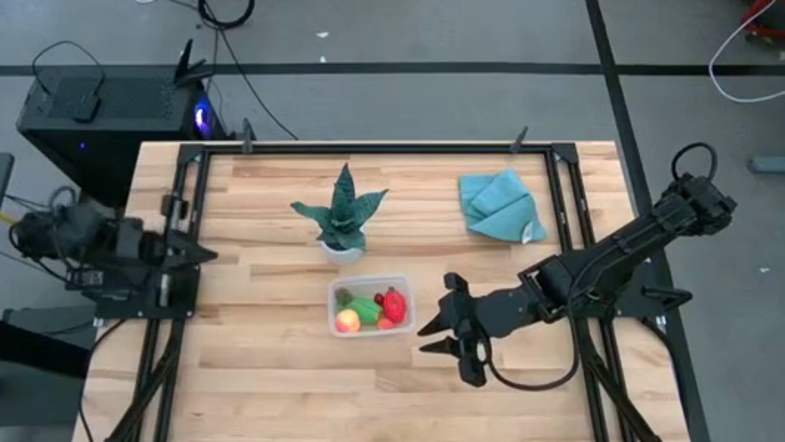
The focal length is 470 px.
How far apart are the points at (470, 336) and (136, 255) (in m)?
0.50
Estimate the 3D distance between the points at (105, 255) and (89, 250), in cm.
3.4
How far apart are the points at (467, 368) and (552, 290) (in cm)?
16.5
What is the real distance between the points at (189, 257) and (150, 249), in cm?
6.3
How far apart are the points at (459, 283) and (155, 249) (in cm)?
48.9
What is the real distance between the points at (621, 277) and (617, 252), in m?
0.26
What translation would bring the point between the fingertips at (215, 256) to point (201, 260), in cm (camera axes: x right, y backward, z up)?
-1.9, 0.6, -0.6
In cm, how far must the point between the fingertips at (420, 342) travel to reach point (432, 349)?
3.6
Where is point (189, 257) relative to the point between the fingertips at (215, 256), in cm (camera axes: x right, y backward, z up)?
-3.7, 0.6, -0.2
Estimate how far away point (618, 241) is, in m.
0.66
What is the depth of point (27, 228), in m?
0.85
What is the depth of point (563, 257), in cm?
66.9
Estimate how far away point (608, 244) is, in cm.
66.3
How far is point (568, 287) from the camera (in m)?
0.65
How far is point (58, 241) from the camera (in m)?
0.77
